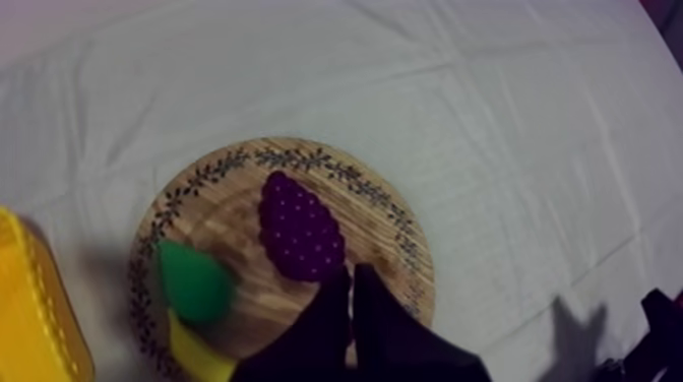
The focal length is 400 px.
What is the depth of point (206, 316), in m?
0.332
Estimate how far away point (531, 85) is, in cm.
53.6
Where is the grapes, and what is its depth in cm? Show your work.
Pixel: (298, 228)
Endpoints: (265, 250), (326, 208)
Apparent size = √((326 - 265)² + (250 - 208)²) = 74 px
Real size ≈ 7.4 cm
Distance from the camera = focal length × real size / apparent size = 400 × 7.4 / 74 = 40.0 cm
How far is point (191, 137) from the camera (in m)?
0.414
